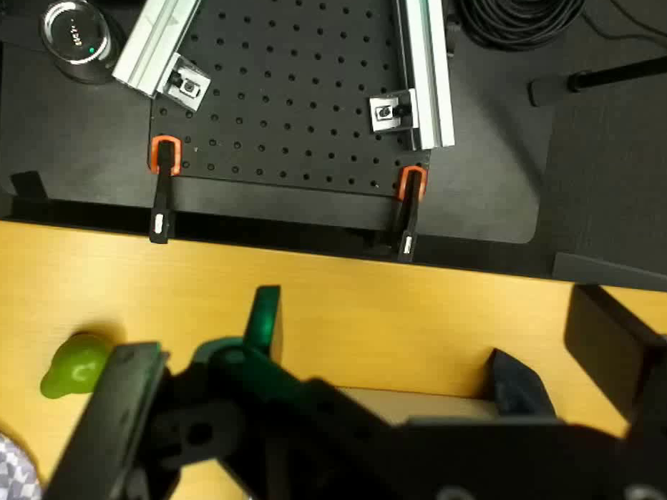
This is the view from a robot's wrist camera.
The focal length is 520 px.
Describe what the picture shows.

A dark gripper hangs over a yellow wooden surface with a green pear-shaped object at the left, next to a black perforated board with metal rails and orange-and-black clamps.

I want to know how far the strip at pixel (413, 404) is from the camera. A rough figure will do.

approx. 27 inches

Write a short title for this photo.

Robot gripper above a yellow tabletop

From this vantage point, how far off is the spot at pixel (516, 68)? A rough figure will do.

approx. 26 inches

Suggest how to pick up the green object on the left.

Grip it gently around its widest part so it isn't bruised or knocked away.

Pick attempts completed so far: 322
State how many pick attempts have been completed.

322 pick attempts

